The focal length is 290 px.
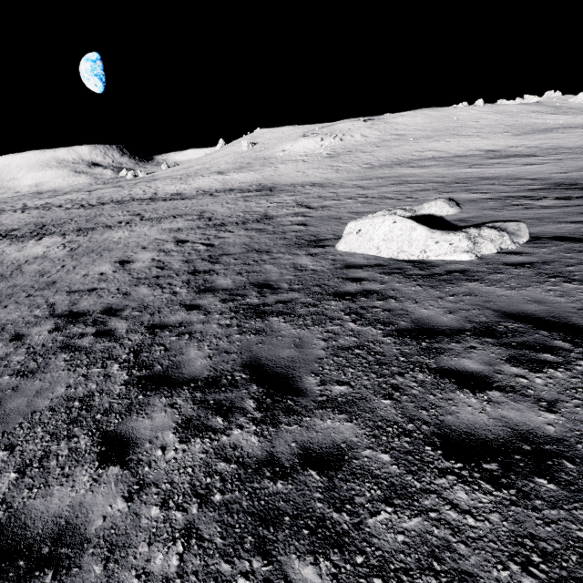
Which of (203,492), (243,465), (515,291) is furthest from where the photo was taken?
(515,291)

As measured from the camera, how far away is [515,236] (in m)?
8.32

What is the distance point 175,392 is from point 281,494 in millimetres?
2215

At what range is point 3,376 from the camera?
521cm

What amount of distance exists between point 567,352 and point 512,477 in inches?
89.2

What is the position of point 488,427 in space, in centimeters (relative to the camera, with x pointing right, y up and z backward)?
(190, -131, -281)

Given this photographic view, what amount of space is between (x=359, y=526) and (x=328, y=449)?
723mm

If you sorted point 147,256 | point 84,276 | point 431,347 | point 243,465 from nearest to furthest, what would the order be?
1. point 243,465
2. point 431,347
3. point 84,276
4. point 147,256

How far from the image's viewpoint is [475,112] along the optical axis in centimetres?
5772

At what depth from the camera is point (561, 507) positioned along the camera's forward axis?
209cm

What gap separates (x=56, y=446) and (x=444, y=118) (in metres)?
71.3

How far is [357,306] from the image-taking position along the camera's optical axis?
5.84 meters

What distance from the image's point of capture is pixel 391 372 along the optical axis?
3799 millimetres

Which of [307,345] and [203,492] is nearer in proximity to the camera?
[203,492]

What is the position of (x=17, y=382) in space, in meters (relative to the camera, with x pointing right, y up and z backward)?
(-4.65, -1.54, -4.96)

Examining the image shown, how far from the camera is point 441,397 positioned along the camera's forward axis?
326 cm

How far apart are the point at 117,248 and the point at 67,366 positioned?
1201cm

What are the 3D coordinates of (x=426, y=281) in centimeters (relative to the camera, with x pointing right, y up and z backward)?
(303, 21, -652)

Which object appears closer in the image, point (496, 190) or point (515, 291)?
point (515, 291)

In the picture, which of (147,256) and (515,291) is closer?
(515,291)

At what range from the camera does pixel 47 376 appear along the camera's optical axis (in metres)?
4.98

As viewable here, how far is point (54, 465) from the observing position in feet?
10.4

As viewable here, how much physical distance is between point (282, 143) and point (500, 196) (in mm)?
55700
